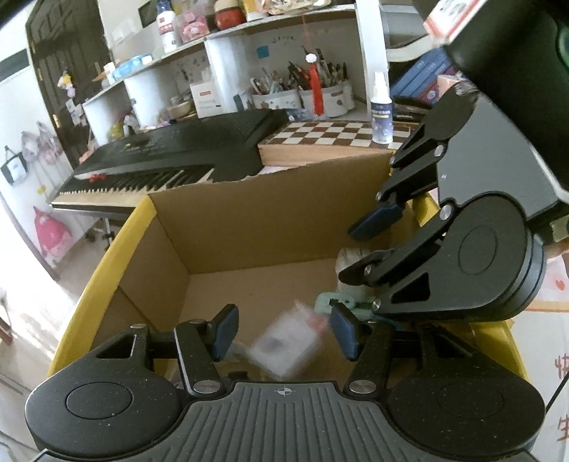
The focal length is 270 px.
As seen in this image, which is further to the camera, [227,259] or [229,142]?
[229,142]

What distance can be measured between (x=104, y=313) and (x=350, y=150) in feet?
1.282

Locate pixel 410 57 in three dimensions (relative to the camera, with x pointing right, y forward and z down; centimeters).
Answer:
(24.4, 38.4, -36.8)

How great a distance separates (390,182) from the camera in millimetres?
156

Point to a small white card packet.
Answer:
(284,347)

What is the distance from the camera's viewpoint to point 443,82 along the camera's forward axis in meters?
0.291

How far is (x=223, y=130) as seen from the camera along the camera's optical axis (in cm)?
55.4

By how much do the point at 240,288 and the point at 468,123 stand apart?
0.251 metres

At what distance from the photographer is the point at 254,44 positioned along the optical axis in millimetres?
680

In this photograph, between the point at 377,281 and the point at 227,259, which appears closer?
the point at 377,281

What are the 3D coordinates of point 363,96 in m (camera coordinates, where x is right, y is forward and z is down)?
(0.225, 0.660, -0.431)

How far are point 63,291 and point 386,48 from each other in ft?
7.742

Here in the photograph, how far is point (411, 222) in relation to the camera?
17.6 centimetres

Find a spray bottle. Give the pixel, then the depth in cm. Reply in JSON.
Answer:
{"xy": [382, 113], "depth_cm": 34.6}

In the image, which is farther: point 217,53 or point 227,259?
point 217,53

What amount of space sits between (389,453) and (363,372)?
0.029 m

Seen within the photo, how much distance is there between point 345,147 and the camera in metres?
0.397

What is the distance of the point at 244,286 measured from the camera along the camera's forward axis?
27.8 cm

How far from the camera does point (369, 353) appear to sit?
75 mm

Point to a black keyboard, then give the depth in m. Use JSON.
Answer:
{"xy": [170, 156], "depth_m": 0.564}

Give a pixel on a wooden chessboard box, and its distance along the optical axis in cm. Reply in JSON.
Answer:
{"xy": [330, 137], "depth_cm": 43.5}

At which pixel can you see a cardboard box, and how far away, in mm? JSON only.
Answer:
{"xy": [231, 227], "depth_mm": 253}
